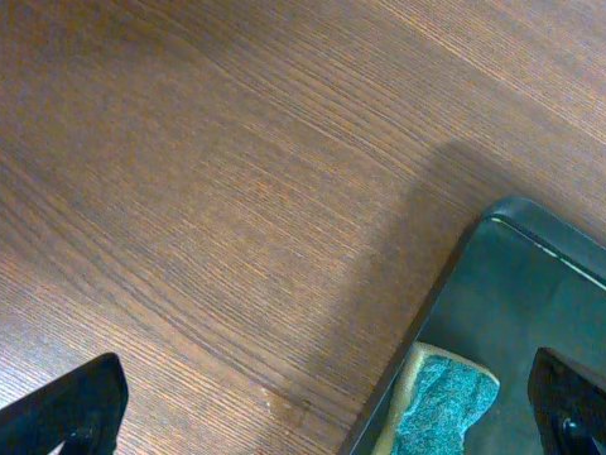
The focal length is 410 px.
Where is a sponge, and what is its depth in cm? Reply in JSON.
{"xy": [443, 405], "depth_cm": 23.0}
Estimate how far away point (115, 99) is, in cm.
26.9
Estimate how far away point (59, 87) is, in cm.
26.7
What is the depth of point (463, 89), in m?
0.295
